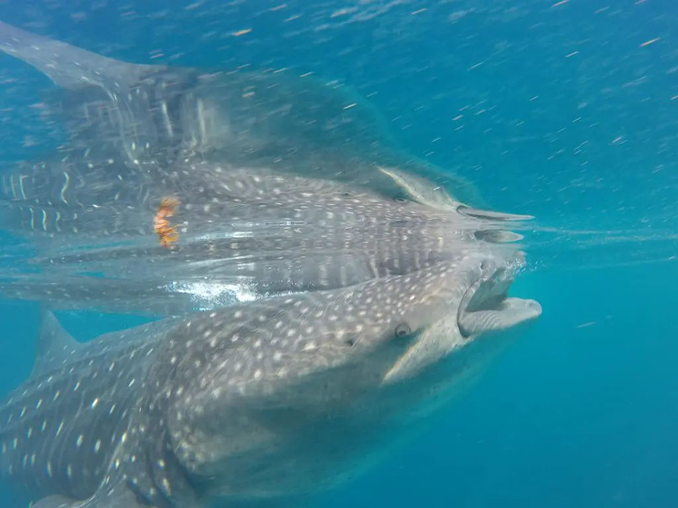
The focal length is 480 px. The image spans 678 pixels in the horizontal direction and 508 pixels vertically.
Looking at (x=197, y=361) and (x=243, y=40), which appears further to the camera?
(x=197, y=361)

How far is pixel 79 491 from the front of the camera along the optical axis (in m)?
5.87

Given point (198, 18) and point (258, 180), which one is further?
point (258, 180)

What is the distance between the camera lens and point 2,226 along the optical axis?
8555 millimetres

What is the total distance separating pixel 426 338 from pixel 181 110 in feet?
10.9

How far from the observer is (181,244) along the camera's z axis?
353 inches

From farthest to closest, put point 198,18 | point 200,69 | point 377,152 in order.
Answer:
point 377,152 > point 200,69 > point 198,18

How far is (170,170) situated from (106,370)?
289 centimetres

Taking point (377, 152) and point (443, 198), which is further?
point (443, 198)

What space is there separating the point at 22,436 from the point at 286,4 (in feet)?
24.5

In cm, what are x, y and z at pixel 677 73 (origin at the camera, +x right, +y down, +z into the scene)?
(403, -215, 574)

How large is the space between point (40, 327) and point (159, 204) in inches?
214

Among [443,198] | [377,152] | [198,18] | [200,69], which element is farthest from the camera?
[443,198]

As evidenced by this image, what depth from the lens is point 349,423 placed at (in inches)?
166

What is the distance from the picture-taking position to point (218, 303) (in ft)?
42.4

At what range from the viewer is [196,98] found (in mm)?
4777

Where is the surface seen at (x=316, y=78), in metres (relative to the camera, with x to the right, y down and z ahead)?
(-0.22, -1.69, 4.64)

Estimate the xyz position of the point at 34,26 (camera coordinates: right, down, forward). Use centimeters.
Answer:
(-232, -173, 368)

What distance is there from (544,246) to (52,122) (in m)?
16.1

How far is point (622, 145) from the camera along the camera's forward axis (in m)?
8.07

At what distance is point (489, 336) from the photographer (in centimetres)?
431

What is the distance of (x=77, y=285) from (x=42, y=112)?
33.4 feet

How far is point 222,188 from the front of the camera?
260 inches
